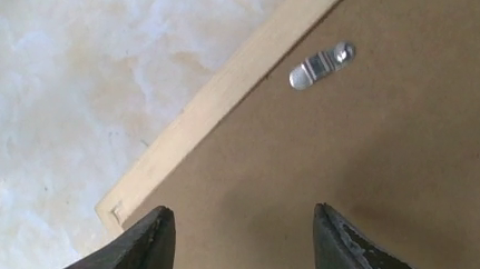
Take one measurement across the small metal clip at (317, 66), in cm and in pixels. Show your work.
Actual span: about 2.4 cm
Endpoints: (290, 82), (354, 46)
Span in pixels = sqrt((354 - 290)^2 + (82 - 46)^2) = 73 px
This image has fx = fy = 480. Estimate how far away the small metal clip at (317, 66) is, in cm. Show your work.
Depth = focal length * actual span / span in pixels = 480 * 2.4 / 73 = 15.8 cm
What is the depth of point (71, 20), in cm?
23.2
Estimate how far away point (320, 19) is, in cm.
16.0
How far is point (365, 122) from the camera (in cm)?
15.4
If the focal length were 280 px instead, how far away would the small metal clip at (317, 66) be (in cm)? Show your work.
Depth = focal length * actual span / span in pixels = 280 * 2.4 / 73 = 9.2 cm
